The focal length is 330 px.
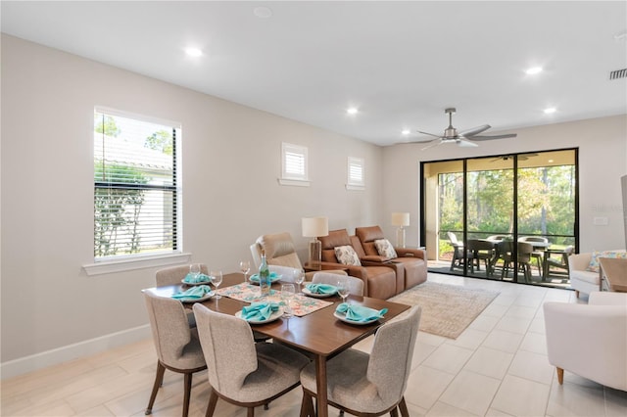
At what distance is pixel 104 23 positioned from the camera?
252cm

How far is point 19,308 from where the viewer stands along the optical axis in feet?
9.02

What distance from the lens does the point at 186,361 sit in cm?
204

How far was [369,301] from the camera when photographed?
2.21 metres

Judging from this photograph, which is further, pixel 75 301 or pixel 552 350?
pixel 75 301

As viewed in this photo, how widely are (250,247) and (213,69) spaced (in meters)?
2.23

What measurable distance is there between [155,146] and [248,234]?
1632mm

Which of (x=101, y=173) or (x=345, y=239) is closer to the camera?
(x=101, y=173)

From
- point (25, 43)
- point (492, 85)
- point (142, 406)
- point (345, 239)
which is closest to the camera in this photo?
point (142, 406)

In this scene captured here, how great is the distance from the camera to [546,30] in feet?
8.56

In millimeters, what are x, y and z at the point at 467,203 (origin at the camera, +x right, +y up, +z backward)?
(3078, 107, -6578)

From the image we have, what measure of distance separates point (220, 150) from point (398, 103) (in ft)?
7.97

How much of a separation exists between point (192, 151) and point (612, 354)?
420 centimetres

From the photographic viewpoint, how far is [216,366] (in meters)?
1.72

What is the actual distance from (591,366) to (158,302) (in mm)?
2982

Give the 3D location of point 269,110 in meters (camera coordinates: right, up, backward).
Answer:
(-0.63, 1.42, -4.75)

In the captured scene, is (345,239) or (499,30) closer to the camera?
(499,30)

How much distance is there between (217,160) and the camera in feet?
13.7

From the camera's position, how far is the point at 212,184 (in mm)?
4121

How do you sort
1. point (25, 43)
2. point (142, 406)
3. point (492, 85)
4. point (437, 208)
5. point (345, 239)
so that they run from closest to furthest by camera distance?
point (142, 406), point (25, 43), point (492, 85), point (345, 239), point (437, 208)

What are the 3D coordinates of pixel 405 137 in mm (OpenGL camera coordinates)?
(1823, 1413, -6562)

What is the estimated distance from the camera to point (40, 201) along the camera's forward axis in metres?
2.86

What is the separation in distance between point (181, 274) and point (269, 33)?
85.2 inches
